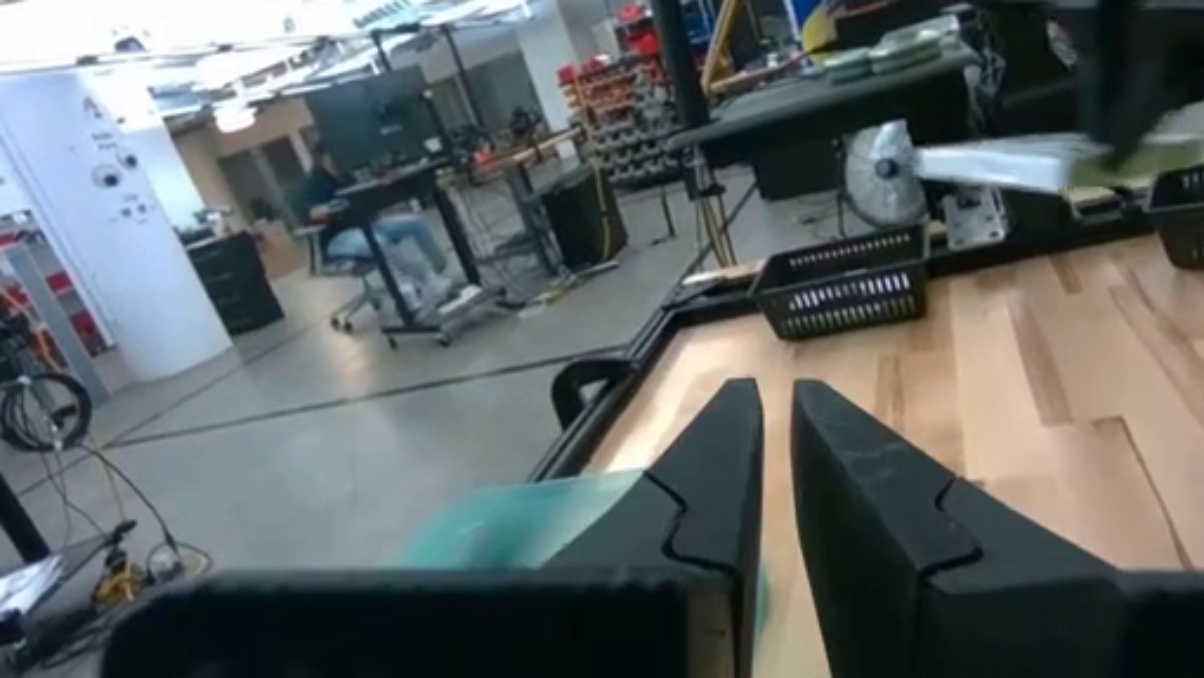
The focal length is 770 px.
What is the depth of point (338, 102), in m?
3.518
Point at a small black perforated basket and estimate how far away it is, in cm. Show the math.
Pixel: (832, 287)
Endpoints: (757, 301), (924, 270)
Apparent size = sqrt((924 - 757)**2 + (301 - 270)**2) = 170 px
Actual size ~ 13.8 cm
Depth = focal length * actual size / apparent size = 770 * 13.8 / 170 = 62.5 cm
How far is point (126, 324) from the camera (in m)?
4.508
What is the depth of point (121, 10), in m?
4.551
